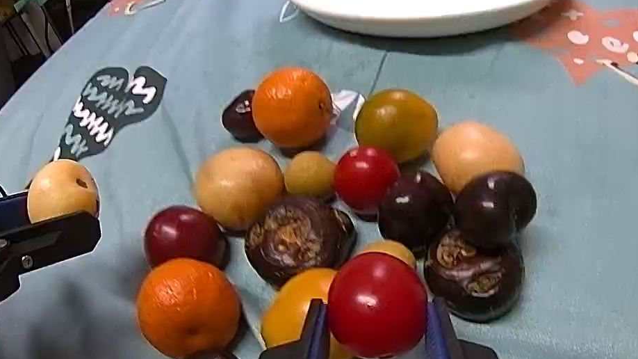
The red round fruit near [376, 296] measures 28mm across.
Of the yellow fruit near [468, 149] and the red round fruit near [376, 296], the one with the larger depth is the yellow fruit.
